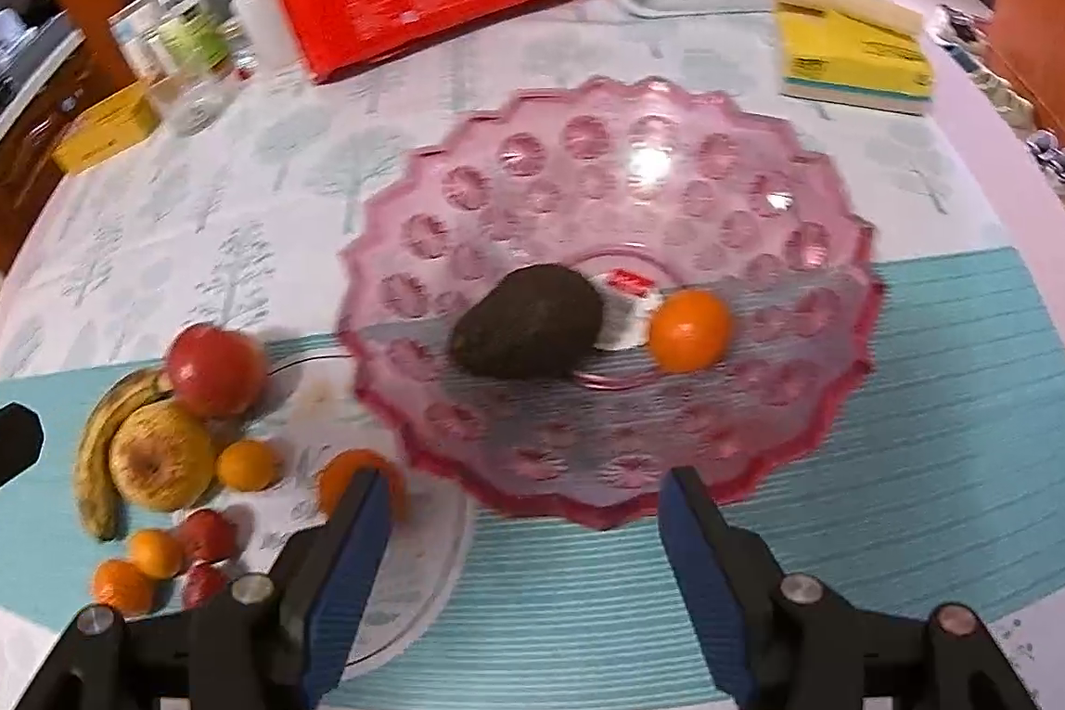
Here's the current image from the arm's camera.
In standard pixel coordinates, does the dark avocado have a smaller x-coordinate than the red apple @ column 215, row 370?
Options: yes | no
no
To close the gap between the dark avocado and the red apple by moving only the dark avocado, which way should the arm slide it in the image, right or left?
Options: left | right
left
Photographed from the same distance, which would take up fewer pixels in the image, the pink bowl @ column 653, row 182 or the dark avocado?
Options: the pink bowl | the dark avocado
the dark avocado
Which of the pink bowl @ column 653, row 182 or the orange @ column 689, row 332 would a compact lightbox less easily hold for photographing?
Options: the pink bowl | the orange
the pink bowl
